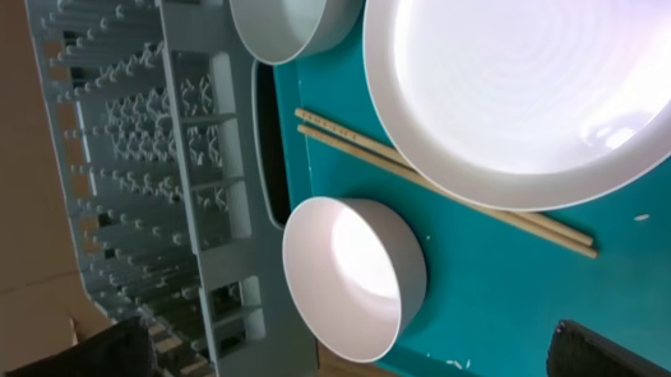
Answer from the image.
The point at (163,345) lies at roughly 504 millimeters from the camera.
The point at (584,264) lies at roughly 210 millimeters from the camera.
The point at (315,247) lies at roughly 338 millimeters from the camera.
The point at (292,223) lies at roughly 317 millimeters from the camera.
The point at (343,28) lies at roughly 278 millimeters from the camera.
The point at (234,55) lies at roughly 335 millimeters from the camera.
